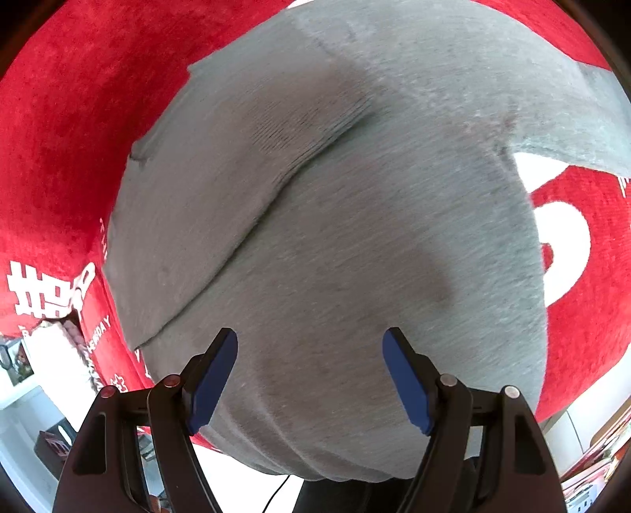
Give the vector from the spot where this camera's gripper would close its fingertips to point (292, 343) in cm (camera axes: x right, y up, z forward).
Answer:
(-1.6, -1.9, 4.8)

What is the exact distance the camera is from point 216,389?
0.280 feet

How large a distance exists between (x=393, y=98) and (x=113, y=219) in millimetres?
351

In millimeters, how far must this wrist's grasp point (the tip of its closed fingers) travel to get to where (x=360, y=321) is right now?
40

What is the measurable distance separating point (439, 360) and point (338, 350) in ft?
0.236

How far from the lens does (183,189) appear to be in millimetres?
185

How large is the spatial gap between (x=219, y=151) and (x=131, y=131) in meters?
0.163

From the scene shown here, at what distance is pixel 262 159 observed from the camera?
153 millimetres

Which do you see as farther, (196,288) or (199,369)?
(196,288)

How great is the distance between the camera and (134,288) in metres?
0.227

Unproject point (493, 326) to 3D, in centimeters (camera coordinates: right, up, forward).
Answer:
(11.6, -3.6, 12.1)

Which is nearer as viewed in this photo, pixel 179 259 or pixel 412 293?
pixel 412 293

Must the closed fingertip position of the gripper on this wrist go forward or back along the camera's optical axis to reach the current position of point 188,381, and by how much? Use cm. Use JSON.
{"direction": "back", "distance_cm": 5.8}

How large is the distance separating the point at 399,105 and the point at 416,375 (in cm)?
14.5

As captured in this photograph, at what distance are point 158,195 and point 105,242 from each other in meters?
0.212

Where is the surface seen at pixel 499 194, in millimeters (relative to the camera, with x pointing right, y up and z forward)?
(110, 44, 107)

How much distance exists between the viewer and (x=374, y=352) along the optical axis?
15.5 centimetres

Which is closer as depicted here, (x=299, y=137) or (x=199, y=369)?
(x=199, y=369)

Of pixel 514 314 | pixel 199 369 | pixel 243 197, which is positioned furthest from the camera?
pixel 243 197

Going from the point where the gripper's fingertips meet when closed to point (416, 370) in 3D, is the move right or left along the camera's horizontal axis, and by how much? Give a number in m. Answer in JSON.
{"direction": "right", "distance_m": 0.038}

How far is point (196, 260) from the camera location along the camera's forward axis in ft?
0.614

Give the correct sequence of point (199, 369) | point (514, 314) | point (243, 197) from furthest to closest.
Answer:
point (243, 197) > point (514, 314) > point (199, 369)

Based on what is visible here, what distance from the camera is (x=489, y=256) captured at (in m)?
0.116

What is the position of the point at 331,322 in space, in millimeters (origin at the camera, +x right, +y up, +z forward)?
(13, -36, 163)

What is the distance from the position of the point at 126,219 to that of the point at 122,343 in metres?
0.318

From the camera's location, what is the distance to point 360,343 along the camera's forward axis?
15.8 cm

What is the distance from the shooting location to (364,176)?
0.437 feet
